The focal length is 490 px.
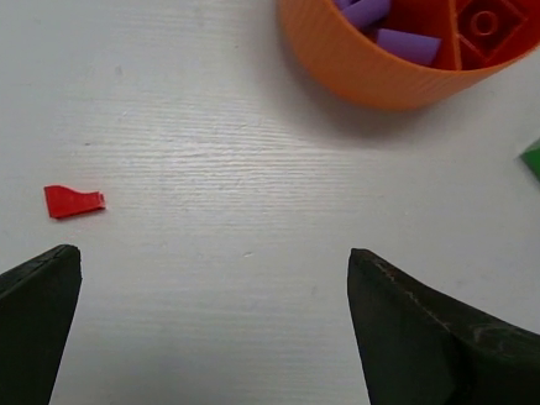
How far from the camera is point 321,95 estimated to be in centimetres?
33.1

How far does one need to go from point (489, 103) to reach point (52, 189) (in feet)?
0.984

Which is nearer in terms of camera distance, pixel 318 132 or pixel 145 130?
pixel 145 130

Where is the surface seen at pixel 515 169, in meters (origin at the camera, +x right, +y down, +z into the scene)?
(0.170, -0.023, 0.351)

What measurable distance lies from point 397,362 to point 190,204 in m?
0.219

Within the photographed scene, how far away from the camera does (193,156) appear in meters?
0.312

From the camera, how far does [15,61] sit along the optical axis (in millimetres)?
298

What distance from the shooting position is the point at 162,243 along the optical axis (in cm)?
30.3

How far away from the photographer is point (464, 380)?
7.7cm

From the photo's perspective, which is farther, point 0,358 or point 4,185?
point 4,185

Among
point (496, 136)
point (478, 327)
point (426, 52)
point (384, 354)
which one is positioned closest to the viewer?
point (478, 327)

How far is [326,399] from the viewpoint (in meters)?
0.312

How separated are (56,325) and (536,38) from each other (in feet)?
0.863

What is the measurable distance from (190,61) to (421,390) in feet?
0.890

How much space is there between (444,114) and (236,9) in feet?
0.525

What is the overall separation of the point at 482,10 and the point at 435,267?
0.526ft

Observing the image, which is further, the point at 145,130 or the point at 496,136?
the point at 496,136

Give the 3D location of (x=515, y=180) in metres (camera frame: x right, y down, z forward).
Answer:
(0.170, -0.015, 0.350)

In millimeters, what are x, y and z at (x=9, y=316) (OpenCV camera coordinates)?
(-56, 25, 99)

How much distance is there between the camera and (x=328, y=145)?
1.079 ft

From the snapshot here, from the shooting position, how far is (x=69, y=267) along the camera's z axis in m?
0.137

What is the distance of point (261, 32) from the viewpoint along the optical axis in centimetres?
32.8

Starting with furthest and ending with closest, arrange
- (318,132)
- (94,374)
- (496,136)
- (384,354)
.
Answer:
1. (496,136)
2. (318,132)
3. (94,374)
4. (384,354)
